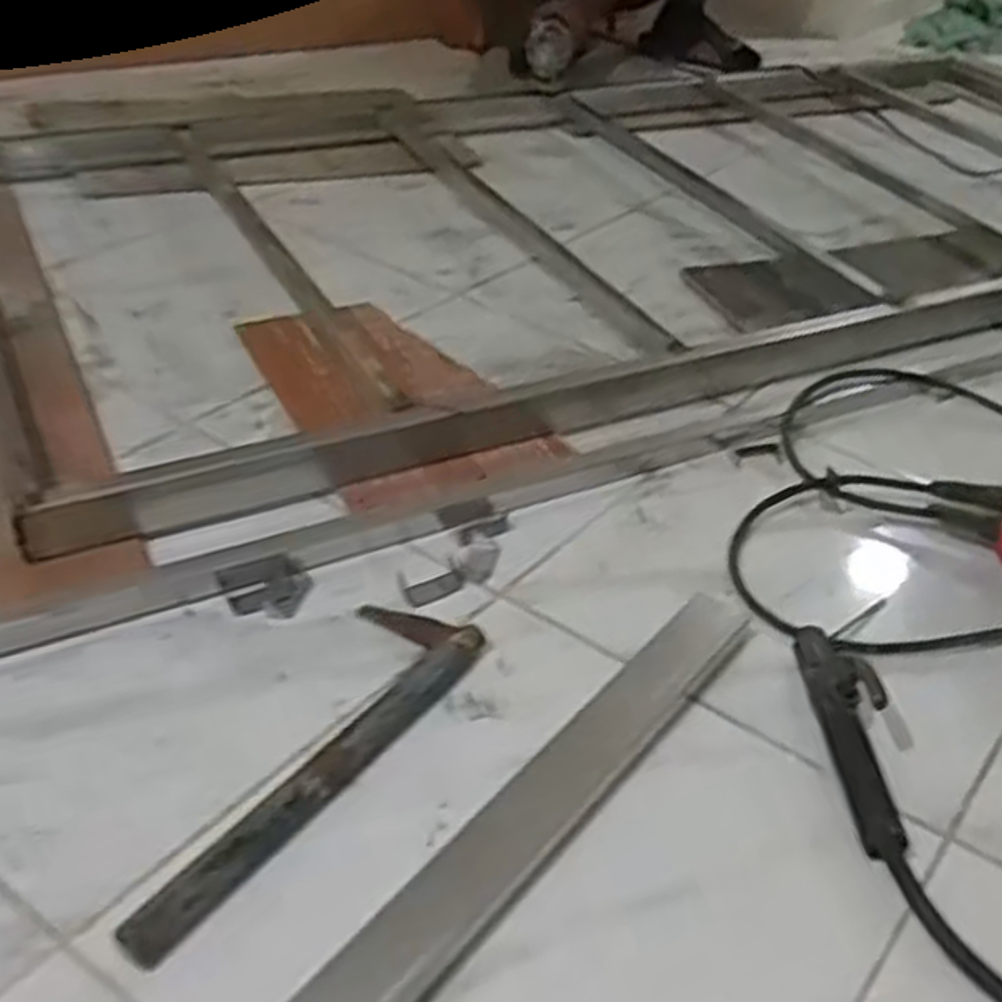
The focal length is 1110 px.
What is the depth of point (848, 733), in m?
0.780
